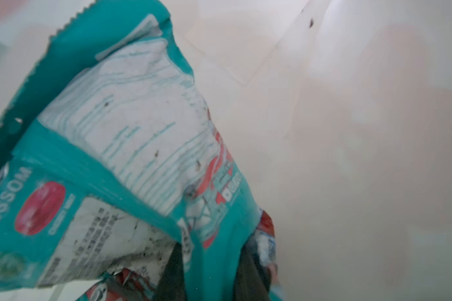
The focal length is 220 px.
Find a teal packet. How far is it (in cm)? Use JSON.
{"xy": [103, 144], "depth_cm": 6.6}
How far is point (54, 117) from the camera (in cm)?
6.4
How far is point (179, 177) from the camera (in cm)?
7.3
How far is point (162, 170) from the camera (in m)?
0.07
